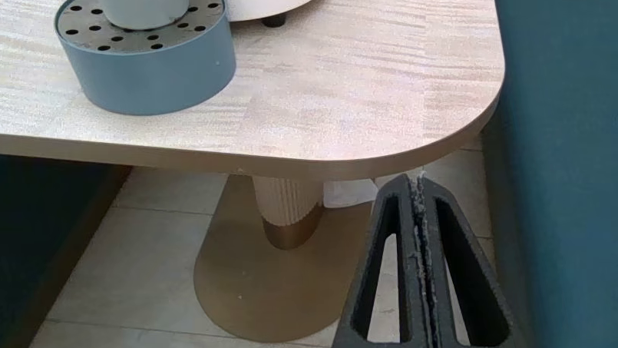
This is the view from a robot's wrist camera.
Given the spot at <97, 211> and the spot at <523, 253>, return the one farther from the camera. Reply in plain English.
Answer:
Seen from the camera, of the spot at <97, 211> and the spot at <523, 253> the further one is the spot at <97, 211>.
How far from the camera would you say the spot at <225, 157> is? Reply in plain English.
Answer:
The spot at <225, 157> is at a depth of 35.1 centimeters.
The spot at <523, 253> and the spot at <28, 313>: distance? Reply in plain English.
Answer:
The spot at <523, 253> and the spot at <28, 313> are 95.5 centimeters apart.
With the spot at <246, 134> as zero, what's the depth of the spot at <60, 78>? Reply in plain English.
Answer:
Depth-wise, the spot at <60, 78> exceeds the spot at <246, 134> by 5.7 centimeters.
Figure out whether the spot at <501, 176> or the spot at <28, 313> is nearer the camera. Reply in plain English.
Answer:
Looking at the spot at <28, 313> and the spot at <501, 176>, what sits nearer the lens is the spot at <501, 176>.
